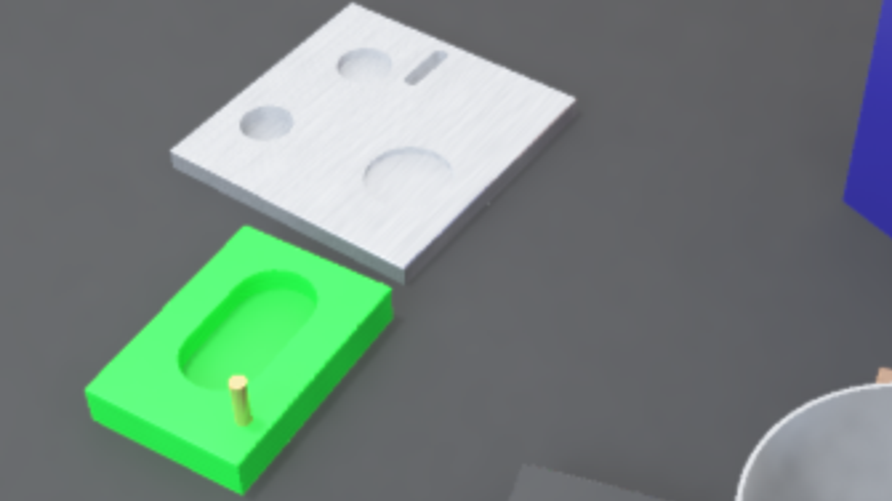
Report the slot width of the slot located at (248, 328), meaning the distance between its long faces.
About 3.5 cm
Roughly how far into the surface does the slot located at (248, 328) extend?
About 1.1 cm
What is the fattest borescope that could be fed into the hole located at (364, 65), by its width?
About 2.6 cm
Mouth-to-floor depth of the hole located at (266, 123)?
About 0.8 cm
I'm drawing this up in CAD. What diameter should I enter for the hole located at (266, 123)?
About 2.4 cm
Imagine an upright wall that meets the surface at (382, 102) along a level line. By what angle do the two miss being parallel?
About 90 deg
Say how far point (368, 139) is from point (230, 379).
About 17.0 cm
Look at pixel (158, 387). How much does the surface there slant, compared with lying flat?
About 0 deg
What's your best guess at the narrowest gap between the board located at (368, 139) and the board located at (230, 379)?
About 1.8 cm
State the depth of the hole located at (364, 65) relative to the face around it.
About 0.5 cm
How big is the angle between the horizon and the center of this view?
About 45 deg
